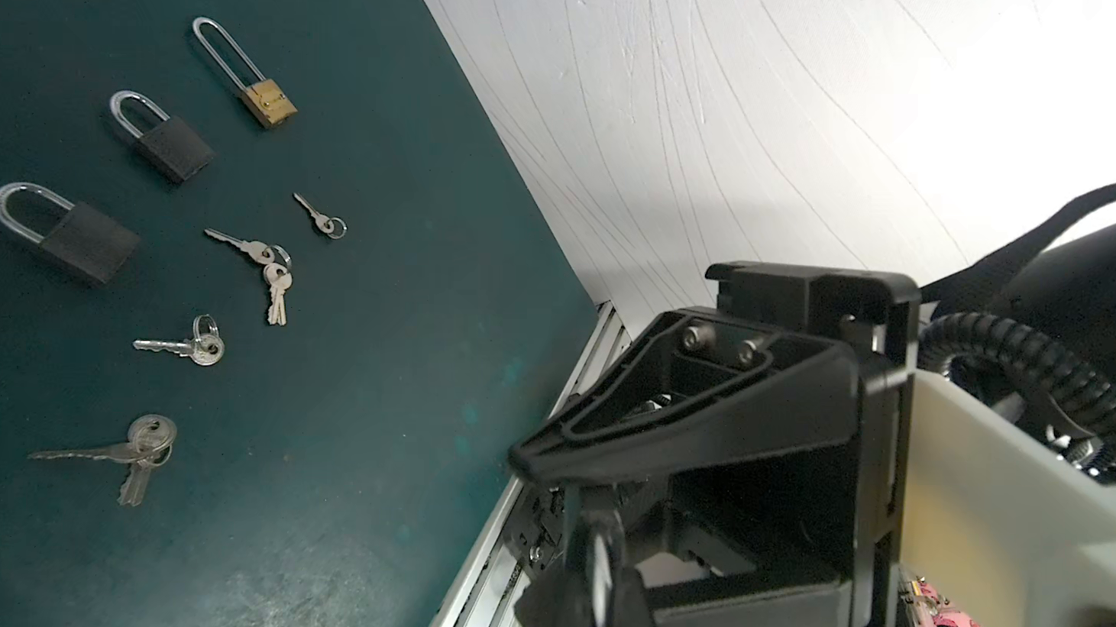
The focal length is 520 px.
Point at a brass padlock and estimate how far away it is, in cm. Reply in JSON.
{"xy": [261, 95], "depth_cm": 36.1}
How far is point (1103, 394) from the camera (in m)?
0.14
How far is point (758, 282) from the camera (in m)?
0.17
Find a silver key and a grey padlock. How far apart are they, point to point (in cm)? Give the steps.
Silver key: at (205, 346), depth ≈ 28.8 cm
Grey padlock: at (88, 244), depth ≈ 25.1 cm
Gap in the image plane ≈ 5.7 cm
Depth gap = 28.8 − 25.1 = 3.7 cm
Distance = √(gap in the image plane² + depth gap²) = √(5.7² + 3.7²) = 6.8 cm
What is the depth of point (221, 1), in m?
0.37
